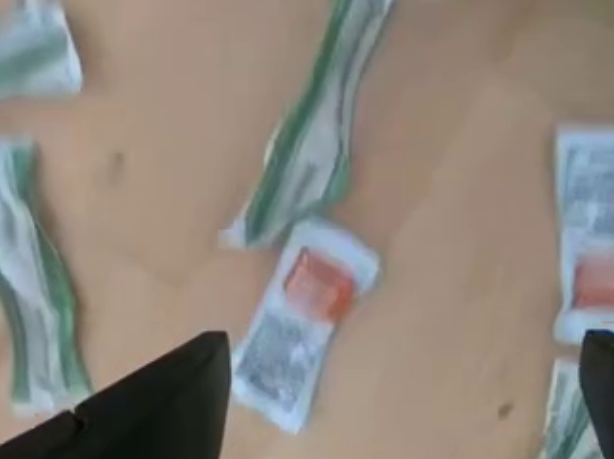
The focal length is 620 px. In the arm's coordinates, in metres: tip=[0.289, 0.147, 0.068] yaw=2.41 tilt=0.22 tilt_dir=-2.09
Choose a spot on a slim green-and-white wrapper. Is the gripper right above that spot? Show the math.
Slim green-and-white wrapper: pixel (305, 182)
Spot straight below the gripper: (393, 277)
Error right in the picture ~ -0.025 m
Error up in the picture ~ 0.028 m
Picture right, in the arm's axes = (cos(yaw), sin(yaw)) = (cos(2.41), sin(2.41)) = (-0.744, 0.668)
Picture up, in the arm's axes = (-sin(yaw), cos(yaw)) = (-0.668, -0.744)
Move = error right * picture right + error up * picture up = -0.025 * (-0.744, 0.668) + 0.028 * (-0.668, -0.744) = (0.000, -0.038) m
New position = tip + move = (0.289, 0.147) + (0.000, -0.038) = (0.289, 0.109) m
Length of the move = sqrt(0.000**2 + (-0.038)**2) = 0.038 m
Lined up (within 0.02 m)? 0.038 >= 0.02, so no
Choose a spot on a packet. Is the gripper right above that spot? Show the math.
Packet: pixel (326, 274)
Spot straight below the gripper: (393, 277)
Error right in the picture ~ -0.020 m
Error up in the picture ~ 0.001 m
Picture right, in the arm's axes = (cos(yaw), sin(yaw)) = (cos(2.41), sin(2.41)) = (-0.744, 0.668)
Picture up, in the arm's axes = (-sin(yaw), cos(yaw)) = (-0.668, -0.744)
Move = error right * picture right + error up * picture up = -0.020 * (-0.744, 0.668) + 0.001 * (-0.668, -0.744) = (0.014, -0.014) m
New position = tip + move = (0.289, 0.147) + (0.014, -0.014) = (0.303, 0.133) m
Length of the move = sqrt(0.014**2 + (-0.014)**2) = 0.01980 m
Lined up (within 0.02 m)? 0.01980 < 0.02, so yes
